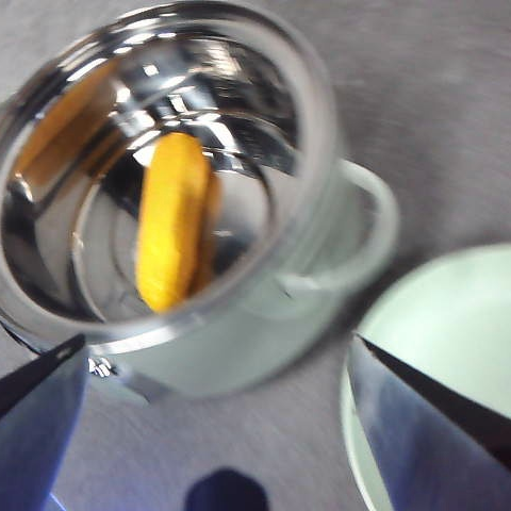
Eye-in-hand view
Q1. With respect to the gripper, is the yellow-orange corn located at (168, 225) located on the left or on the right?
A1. Left

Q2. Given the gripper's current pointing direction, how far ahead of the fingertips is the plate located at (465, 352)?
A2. ~139 mm

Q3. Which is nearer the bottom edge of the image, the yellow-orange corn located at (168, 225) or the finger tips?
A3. The finger tips

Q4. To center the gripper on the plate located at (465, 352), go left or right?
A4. Right

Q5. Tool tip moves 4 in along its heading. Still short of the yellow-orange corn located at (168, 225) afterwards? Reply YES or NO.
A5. YES

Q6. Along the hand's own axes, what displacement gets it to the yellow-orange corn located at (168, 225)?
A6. Left 33 mm, down 24 mm, forward 188 mm

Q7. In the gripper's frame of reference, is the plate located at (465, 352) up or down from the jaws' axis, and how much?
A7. Down 92 mm

